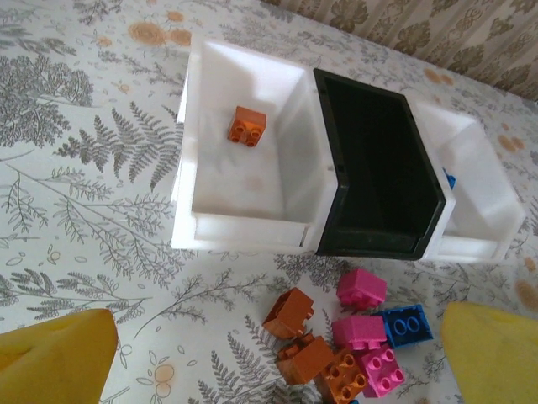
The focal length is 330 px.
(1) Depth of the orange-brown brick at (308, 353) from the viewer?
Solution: 23.6 centimetres
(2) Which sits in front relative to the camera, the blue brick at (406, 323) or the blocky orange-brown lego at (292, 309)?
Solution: the blocky orange-brown lego
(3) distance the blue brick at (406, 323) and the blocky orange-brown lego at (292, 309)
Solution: 11.8 centimetres
